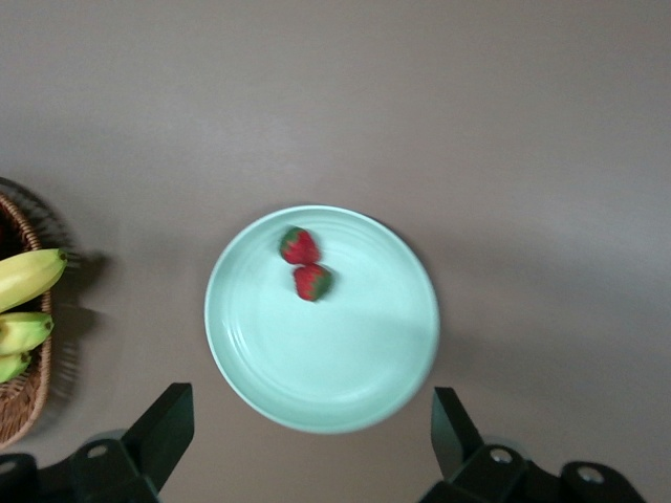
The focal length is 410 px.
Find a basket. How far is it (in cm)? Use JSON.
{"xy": [22, 393], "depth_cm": 40.4}
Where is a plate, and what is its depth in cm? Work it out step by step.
Location: (331, 364)
Edges: (204, 319), (438, 319)
Apparent size = 438 − 204 = 234 px
Actual size ≈ 20.0 cm
Distance = focal length × actual size / apparent size = 410 × 20.0 / 234 = 35.0 cm
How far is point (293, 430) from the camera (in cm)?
38.7
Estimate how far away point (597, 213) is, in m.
0.33
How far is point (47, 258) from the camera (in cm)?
33.2
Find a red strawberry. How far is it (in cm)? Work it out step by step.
Location: (312, 280)
Edges: (295, 285), (331, 278)
Apparent size = √((331 − 295)² + (285 − 278)²) = 37 px
Actual size ≈ 3.1 cm
Distance = focal length × actual size / apparent size = 410 × 3.1 / 37 = 34.4 cm
